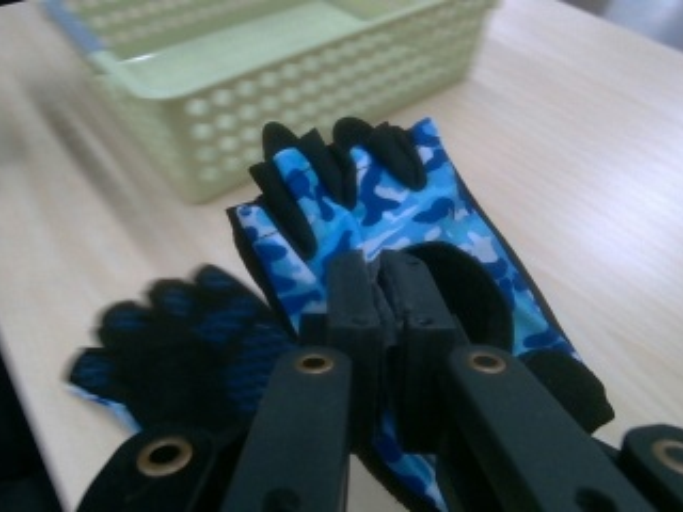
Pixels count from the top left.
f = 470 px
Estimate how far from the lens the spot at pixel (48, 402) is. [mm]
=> The spot at pixel (48, 402) sits about 209 mm away.
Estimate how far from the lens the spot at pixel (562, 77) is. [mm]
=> The spot at pixel (562, 77) sits about 409 mm away.
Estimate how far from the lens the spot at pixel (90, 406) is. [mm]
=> The spot at pixel (90, 406) sits about 208 mm away.
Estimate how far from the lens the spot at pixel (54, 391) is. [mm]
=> The spot at pixel (54, 391) sits about 212 mm away.
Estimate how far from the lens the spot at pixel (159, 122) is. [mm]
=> The spot at pixel (159, 122) sits about 244 mm away.
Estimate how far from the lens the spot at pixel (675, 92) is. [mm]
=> The spot at pixel (675, 92) sits about 403 mm away.
